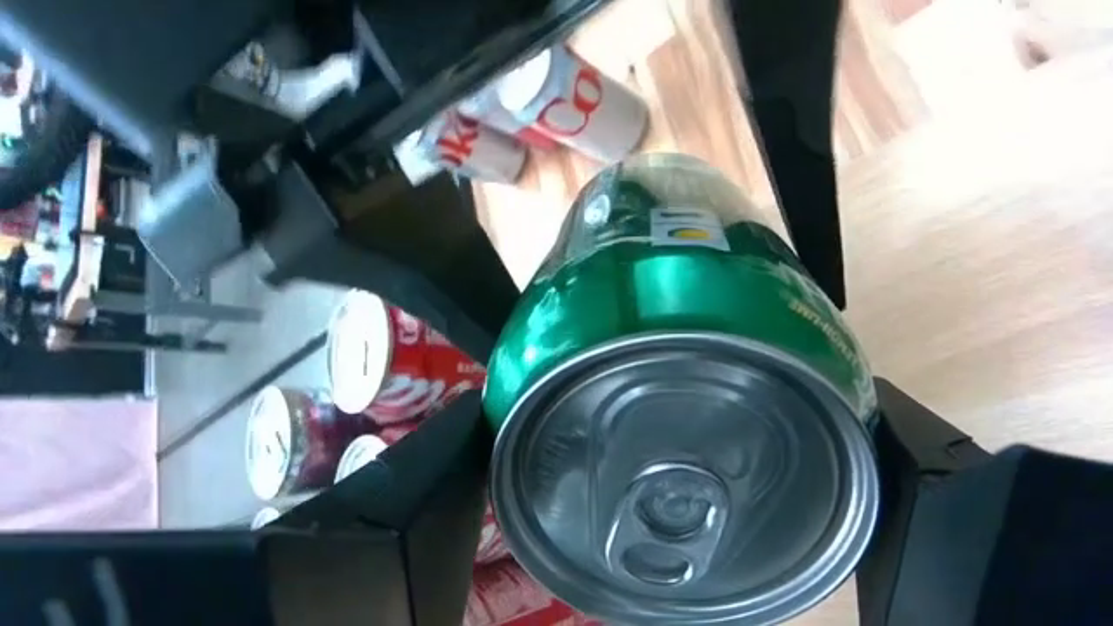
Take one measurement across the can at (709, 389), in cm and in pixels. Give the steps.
Real span ≈ 5.7 cm
Edge pixels: (482, 398), (873, 384)
Span in the image = √((873 − 482)² + (398 − 384)²) = 391 px
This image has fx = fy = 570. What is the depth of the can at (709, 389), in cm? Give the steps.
Distance = focal length × real span ÷ span in the image = 570 × 5.7 ÷ 391 = 8.3 cm
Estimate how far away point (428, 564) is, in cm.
6.9
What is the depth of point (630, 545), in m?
0.08
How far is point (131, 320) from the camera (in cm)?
325.9
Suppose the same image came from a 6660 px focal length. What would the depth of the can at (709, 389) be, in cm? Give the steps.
Distance = focal length × real span ÷ span in the image = 6660 × 5.7 ÷ 391 = 97.1 cm
